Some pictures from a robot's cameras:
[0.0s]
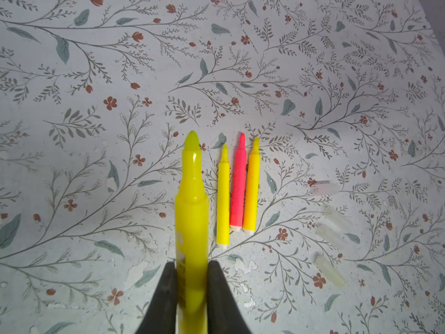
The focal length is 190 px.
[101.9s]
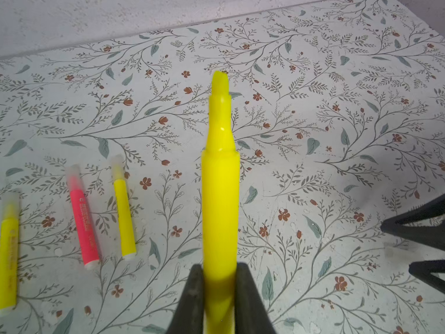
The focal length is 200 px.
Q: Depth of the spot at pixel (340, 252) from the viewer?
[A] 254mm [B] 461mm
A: [A]
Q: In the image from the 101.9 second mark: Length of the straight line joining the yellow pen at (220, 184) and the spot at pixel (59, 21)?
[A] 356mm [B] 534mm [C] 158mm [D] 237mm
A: [B]
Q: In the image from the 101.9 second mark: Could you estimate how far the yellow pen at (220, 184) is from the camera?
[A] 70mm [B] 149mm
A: [A]
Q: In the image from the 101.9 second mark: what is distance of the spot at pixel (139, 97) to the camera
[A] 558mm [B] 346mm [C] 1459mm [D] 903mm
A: [B]
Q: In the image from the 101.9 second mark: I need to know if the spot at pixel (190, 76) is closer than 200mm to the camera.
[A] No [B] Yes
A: [A]
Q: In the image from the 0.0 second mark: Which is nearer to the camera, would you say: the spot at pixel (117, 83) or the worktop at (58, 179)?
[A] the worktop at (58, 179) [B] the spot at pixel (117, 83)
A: [A]
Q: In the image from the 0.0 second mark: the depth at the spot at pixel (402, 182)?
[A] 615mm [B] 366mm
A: [B]
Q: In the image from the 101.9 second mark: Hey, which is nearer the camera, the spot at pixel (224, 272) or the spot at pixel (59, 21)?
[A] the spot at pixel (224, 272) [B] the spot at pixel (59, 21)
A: [A]
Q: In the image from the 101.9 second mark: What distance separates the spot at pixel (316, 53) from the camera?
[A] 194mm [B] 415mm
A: [B]
